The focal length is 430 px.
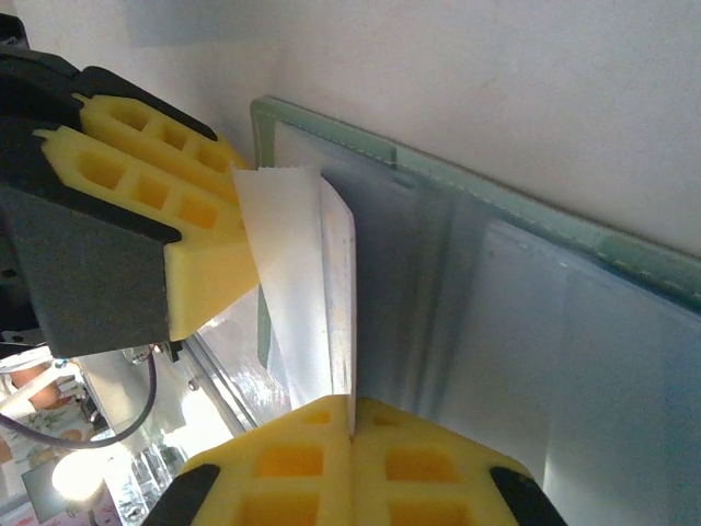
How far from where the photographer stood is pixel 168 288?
0.103 meters

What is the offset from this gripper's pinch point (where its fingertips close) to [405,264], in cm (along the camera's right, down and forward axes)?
(1.2, -3.3, 0.5)

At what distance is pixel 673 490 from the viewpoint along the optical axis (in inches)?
2.64

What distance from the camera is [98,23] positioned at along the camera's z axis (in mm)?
232

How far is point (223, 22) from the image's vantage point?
127 millimetres

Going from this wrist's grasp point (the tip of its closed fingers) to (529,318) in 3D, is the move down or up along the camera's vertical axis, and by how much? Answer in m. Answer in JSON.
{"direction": "up", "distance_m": 0.024}

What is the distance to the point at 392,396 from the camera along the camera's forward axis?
0.124 meters

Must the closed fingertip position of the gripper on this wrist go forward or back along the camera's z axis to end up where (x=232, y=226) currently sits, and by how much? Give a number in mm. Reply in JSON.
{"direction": "forward", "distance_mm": 20}

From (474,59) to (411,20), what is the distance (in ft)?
0.051

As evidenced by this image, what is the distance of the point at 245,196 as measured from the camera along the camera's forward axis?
0.107 m

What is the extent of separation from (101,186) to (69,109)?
0.030 metres

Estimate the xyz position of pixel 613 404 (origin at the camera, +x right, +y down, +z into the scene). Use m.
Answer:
(0.043, 0.023, 0.069)

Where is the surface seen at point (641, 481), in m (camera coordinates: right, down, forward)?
(0.049, 0.036, 0.071)

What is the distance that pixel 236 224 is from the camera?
4.55 inches

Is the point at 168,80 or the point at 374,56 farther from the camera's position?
the point at 168,80

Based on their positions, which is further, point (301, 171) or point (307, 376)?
point (307, 376)

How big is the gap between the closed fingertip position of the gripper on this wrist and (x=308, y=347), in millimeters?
36

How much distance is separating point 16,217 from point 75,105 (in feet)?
0.124

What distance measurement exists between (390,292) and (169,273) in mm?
53

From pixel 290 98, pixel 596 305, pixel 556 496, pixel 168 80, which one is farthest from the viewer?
pixel 168 80

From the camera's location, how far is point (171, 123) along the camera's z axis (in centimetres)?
12.7

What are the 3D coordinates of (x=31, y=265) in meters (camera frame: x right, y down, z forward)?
(-0.070, 0.001, 0.094)

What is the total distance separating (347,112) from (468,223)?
3.9cm

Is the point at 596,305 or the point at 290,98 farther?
the point at 290,98

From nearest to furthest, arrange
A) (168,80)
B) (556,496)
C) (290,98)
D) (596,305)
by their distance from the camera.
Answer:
(596,305) → (556,496) → (290,98) → (168,80)

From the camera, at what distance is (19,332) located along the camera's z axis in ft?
0.385

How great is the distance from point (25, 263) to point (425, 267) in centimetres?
8.7
